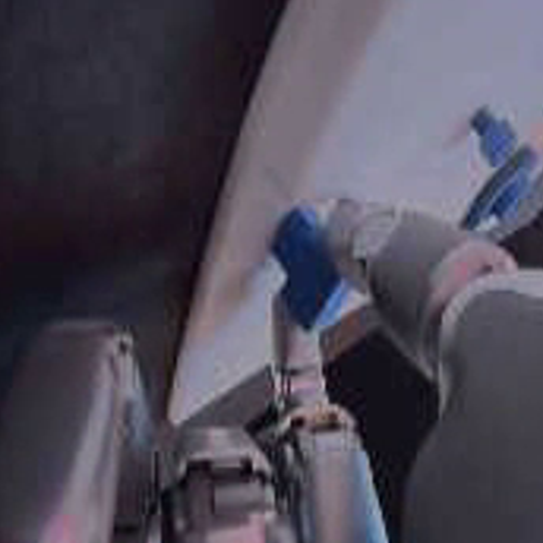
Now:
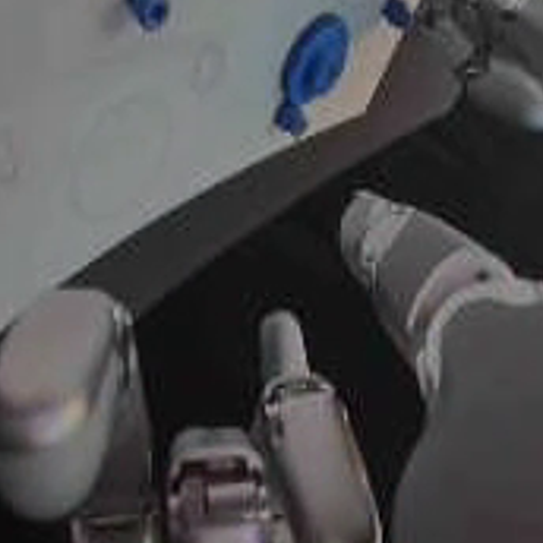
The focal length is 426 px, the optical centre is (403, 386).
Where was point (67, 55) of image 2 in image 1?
[398, 159]
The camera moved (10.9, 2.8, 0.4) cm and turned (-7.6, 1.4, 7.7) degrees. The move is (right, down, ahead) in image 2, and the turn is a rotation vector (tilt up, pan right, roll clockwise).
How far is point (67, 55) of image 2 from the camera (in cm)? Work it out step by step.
Same point in image 1: (398, 159)
Lens distortion: too large to triangulate
Depth ≈ 10.8 cm
